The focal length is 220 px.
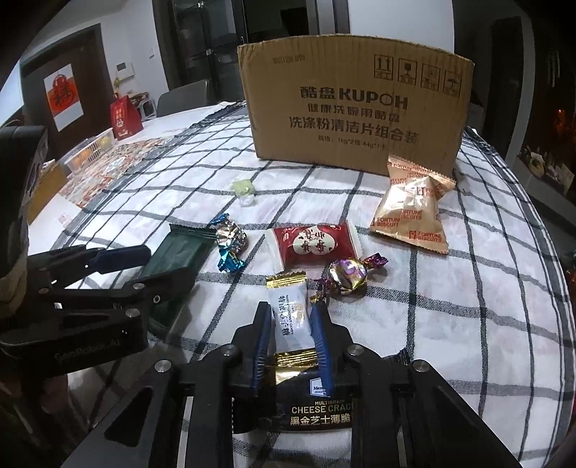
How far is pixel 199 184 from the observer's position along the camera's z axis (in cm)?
24.3

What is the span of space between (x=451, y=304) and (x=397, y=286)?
43 mm

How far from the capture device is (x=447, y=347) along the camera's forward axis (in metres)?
0.10

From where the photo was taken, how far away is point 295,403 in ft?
0.28

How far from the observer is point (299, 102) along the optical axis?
186 mm

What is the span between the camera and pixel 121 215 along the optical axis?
22.7 cm

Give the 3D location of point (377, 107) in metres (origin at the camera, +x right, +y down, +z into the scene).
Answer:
(0.078, -0.128, 0.162)

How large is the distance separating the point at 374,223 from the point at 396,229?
0.058ft

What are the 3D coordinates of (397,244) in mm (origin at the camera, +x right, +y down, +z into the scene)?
(81, -3, 156)

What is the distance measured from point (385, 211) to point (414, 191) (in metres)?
0.03

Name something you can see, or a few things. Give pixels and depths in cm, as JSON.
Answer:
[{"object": "black cracker pack", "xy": [320, 407], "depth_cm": 8.4}, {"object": "purple-wrapped candy", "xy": [347, 275], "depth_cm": 12.7}, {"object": "small pale green candy", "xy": [243, 187], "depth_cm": 20.7}, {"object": "blue-ended foil candy", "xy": [229, 239], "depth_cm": 15.6}, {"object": "gold biscuit bag", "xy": [414, 212], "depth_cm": 14.7}, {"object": "cardboard box", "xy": [355, 104], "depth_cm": 16.9}]

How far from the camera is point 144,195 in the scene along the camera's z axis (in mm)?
249

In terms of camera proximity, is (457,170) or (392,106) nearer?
(392,106)

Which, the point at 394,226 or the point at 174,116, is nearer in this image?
the point at 394,226

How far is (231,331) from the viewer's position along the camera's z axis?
0.407ft

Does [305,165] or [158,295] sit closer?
[158,295]

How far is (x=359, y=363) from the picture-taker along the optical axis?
70mm

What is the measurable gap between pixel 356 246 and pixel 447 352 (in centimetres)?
9.4
